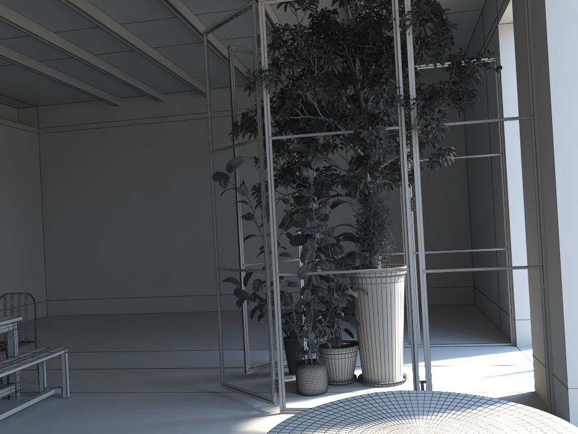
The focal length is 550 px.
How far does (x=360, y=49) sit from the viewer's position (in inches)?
198

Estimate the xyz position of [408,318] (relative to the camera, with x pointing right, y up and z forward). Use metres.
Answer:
(1.45, -1.24, 6.66)

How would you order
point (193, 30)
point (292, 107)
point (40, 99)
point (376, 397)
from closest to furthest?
point (376, 397), point (292, 107), point (193, 30), point (40, 99)

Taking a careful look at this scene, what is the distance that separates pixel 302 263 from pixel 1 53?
17.6ft

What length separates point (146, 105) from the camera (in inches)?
435

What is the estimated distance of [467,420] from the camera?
3.07 metres

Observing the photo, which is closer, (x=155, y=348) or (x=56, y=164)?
(x=155, y=348)

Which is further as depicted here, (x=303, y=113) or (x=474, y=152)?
(x=474, y=152)

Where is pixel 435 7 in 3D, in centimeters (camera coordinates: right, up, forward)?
(128, 183, 480)

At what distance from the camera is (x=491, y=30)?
269 inches

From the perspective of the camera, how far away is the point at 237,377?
570cm

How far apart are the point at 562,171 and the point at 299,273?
206 cm

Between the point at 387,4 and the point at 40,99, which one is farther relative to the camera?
the point at 40,99

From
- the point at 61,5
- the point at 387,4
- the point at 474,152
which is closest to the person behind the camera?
the point at 387,4

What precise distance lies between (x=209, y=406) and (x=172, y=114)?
289 inches

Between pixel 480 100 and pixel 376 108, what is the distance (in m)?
4.22

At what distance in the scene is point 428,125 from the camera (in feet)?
13.9

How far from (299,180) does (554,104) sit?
2447 mm

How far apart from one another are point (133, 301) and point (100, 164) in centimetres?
284

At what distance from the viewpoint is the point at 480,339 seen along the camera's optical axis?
6834 millimetres

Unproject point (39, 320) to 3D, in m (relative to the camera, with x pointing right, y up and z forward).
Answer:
(-4.85, -2.01, 10.77)

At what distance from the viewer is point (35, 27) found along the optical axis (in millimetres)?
7143

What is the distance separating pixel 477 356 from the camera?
6.00 meters
